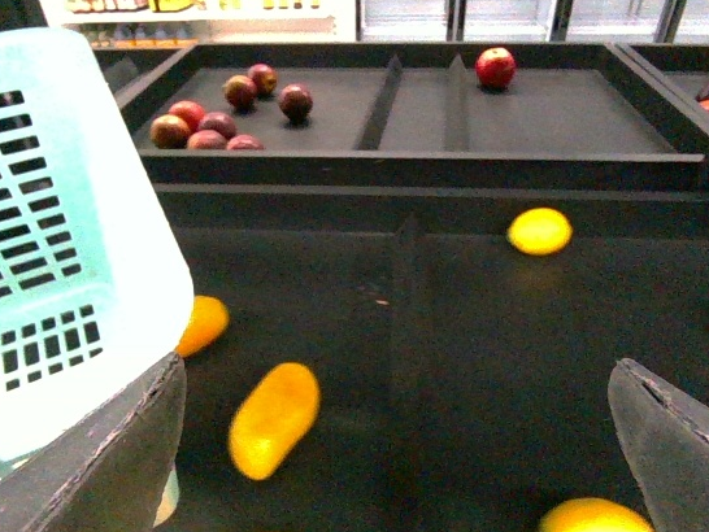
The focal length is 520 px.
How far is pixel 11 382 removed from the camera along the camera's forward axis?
15.14 inches

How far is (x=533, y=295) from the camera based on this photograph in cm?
69.0

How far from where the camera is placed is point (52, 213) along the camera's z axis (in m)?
0.394

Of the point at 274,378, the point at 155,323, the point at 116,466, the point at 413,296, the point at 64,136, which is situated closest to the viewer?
the point at 116,466

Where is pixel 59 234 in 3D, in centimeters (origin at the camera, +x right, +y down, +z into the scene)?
(-24.1, -2.6, 41.8)

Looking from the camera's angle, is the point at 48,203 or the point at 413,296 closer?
the point at 48,203

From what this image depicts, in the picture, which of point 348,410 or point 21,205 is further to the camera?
point 348,410

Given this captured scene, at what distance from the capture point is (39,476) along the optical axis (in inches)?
2.69

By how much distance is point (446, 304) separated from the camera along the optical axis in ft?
2.219

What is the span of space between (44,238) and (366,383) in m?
0.345

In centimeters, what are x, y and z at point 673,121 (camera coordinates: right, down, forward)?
(62.5, -28.4, 100.0)

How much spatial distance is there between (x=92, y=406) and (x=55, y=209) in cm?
29.2

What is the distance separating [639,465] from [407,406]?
0.463 metres

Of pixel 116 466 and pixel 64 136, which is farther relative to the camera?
pixel 64 136

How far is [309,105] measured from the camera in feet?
3.412

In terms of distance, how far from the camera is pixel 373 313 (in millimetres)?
671

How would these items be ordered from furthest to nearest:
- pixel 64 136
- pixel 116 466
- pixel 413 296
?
pixel 413 296, pixel 64 136, pixel 116 466

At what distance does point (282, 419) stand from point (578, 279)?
0.459 metres

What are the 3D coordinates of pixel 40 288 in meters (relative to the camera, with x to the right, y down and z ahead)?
(-0.258, 0.019, 0.423)

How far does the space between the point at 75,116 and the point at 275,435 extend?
1.012ft

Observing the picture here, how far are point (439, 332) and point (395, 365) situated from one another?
8.0cm

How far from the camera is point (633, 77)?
1.060m

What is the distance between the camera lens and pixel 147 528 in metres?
0.087
